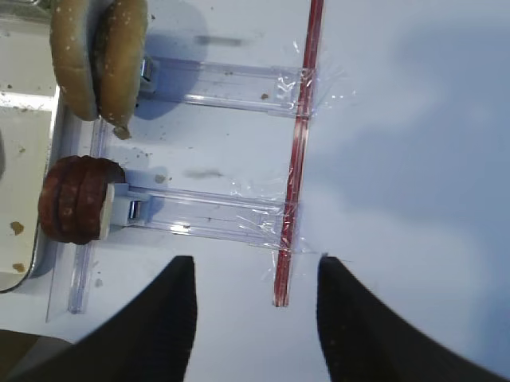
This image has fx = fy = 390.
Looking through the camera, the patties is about 27 cm away.
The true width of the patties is 5 cm.
